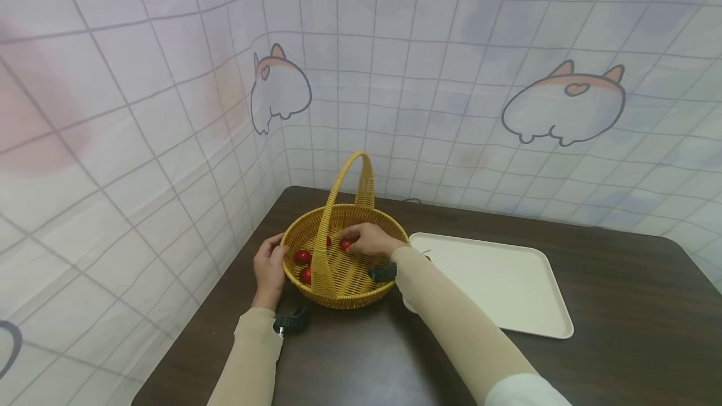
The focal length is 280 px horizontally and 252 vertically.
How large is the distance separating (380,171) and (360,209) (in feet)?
0.546

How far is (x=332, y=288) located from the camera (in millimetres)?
445

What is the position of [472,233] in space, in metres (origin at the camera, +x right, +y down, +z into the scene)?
(0.315, 0.094, 0.797)

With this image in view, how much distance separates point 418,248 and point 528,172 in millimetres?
329

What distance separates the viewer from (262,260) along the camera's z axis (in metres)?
0.518

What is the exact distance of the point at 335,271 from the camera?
594 millimetres

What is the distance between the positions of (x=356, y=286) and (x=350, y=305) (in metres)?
0.057

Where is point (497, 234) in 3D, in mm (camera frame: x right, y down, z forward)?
(378, 97, 783)

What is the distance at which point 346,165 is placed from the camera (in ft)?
1.324

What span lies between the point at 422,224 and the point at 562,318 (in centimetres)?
41.5

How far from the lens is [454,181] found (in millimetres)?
731

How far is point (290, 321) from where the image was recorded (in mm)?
479

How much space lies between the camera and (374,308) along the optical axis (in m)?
0.542

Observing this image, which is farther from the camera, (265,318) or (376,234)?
(376,234)

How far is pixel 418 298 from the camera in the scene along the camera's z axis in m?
0.427

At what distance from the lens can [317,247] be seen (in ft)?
1.250

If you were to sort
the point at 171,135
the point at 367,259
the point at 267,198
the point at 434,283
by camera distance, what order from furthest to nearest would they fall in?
the point at 267,198 > the point at 367,259 > the point at 434,283 > the point at 171,135

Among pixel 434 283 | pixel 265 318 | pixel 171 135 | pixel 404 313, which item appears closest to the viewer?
pixel 171 135

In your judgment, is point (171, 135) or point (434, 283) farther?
point (434, 283)

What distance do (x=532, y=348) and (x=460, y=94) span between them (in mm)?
535

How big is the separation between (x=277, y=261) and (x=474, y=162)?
0.509 metres

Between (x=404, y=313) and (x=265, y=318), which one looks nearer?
(x=265, y=318)

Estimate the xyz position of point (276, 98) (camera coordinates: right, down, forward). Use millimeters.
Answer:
(-187, -255, 616)
